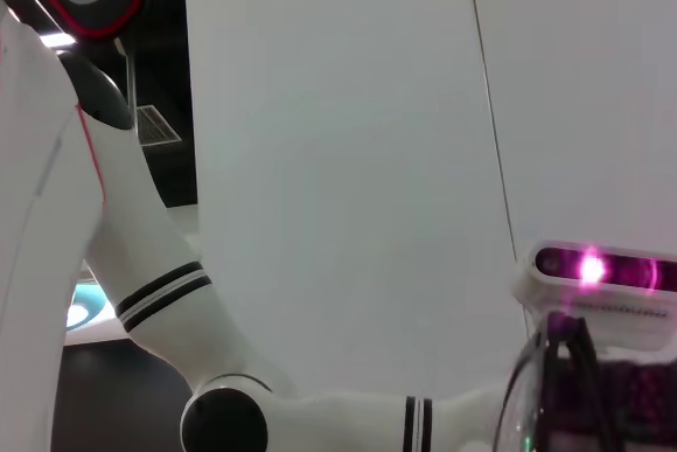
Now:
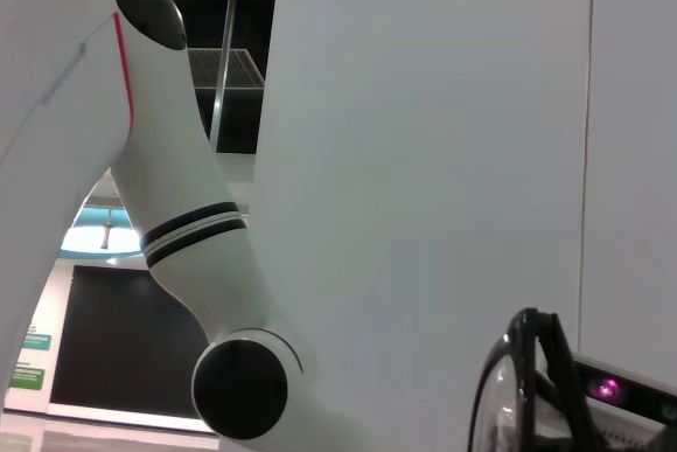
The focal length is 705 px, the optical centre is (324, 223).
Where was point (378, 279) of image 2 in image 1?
[335, 304]
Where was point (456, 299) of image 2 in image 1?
[410, 308]
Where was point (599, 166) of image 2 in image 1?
[511, 164]
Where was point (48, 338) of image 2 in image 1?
hidden
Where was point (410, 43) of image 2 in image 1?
[322, 82]
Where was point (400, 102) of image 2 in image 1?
[324, 137]
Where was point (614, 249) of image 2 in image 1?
[539, 236]
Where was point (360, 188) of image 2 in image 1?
[302, 222]
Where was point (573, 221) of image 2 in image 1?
[499, 217]
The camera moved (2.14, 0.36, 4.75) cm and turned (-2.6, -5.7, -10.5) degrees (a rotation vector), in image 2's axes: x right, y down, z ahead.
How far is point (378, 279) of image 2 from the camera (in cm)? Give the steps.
Match in image 1: (335, 304)
Lens distortion: small
With the camera's turn undone = (335, 304) rotated by (2.6, 5.7, 10.5) degrees = (393, 279)
Parallax in x = 393 - 378 = 15 px
Pixels from centre = 393 - 324 = 69 px
Depth = (focal length * move right - pixels from centre * move ahead) / parallax = (705 * 2.14 - 69 * 4.75) / 15 = (1508.7 - 327.75) / 15 = 1180.95 / 15 = 78.7 cm
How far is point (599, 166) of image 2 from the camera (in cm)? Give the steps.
Match in image 1: (511, 164)
Lens distortion: small
With the camera's turn undone = (511, 164) rotated by (2.6, 5.7, 10.5) degrees = (600, 172)
Parallax in y = 172 - 166 = 6 px, too small to triangulate
Depth by eye: about 77.1 cm
